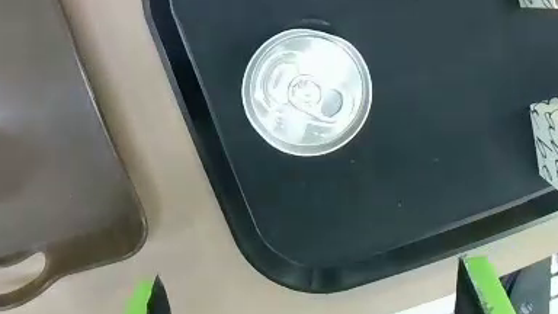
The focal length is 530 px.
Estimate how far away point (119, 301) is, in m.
0.363
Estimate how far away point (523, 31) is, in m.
0.311
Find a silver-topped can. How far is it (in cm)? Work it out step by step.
Pixel: (307, 89)
Opposite edges: (243, 92), (371, 92)
Size in pixels = 371 − 243 = 128 px
True size ≈ 5.1 cm
Depth = focal length × true size ÷ size in pixels = 530 × 5.1 ÷ 128 = 21.1 cm
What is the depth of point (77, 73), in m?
0.324
